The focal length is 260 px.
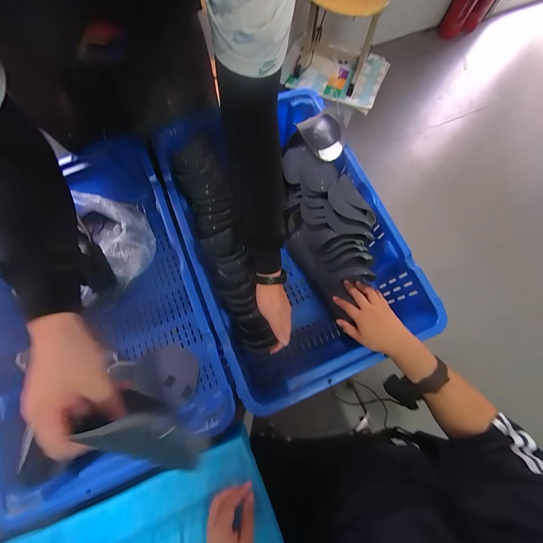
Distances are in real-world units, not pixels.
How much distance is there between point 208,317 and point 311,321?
0.28m

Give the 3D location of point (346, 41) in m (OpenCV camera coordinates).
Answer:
(0.455, -1.396, 1.569)

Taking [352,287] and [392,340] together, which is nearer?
[392,340]

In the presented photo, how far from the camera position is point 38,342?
283mm

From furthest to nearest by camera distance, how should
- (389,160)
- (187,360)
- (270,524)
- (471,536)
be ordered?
(389,160) → (187,360) → (270,524) → (471,536)

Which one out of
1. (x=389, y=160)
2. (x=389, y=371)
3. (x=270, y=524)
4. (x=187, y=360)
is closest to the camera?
(x=270, y=524)

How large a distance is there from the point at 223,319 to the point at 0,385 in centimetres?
45.0

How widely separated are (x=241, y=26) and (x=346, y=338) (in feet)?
1.98

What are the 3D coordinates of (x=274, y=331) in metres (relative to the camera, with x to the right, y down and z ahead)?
(0.007, 0.115, 0.491)

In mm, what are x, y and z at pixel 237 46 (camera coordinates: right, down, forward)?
(-36, -244, 282)

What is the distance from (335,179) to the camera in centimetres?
59.7

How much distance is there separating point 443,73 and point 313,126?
2020 mm

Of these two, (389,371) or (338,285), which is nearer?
(338,285)

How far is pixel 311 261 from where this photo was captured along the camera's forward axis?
633 millimetres

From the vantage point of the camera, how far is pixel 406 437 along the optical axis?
2.297ft

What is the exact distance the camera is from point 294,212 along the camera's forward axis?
26.57 inches

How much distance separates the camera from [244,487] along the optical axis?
39.4cm

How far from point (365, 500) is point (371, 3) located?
177.3 cm

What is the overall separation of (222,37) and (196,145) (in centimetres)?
34.9

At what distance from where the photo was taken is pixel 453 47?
1.93m

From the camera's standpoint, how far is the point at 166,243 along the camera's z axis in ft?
2.31

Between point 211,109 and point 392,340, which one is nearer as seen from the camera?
point 392,340

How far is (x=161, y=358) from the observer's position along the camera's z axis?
627 millimetres
